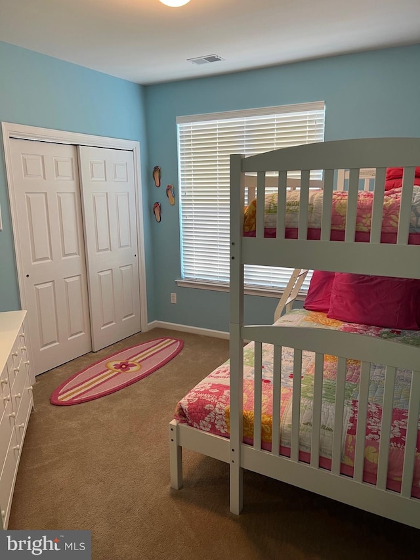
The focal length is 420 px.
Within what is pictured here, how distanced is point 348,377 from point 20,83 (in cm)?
300

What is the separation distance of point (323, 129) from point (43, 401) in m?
3.07

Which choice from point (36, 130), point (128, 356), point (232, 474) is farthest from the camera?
point (128, 356)

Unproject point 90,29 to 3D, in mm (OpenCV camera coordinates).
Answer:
(-767, -1605, 2672)

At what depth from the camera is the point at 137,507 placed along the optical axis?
2018 mm

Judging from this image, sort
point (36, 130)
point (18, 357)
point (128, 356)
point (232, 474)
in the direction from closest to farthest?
1. point (232, 474)
2. point (18, 357)
3. point (36, 130)
4. point (128, 356)

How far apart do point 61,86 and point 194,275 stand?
82.8 inches

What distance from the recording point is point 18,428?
2.26 meters

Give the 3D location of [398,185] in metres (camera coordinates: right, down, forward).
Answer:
(1.13, -0.57, 2.51)

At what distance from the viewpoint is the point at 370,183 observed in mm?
3477

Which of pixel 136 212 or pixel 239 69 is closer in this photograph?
pixel 239 69

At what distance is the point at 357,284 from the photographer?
2895 millimetres

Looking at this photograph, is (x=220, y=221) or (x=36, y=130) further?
(x=220, y=221)

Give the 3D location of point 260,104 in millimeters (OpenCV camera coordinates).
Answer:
(440, -1542, 3660)

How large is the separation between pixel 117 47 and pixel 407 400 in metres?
2.94

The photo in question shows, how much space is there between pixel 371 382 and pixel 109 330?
272 centimetres

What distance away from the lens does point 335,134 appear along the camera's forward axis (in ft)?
11.2

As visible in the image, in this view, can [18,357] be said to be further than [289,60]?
No

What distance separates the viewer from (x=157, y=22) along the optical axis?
102 inches

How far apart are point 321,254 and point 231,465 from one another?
1081 mm

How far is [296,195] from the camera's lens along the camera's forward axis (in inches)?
66.0

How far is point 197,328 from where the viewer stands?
4.44m

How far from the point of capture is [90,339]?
3928mm
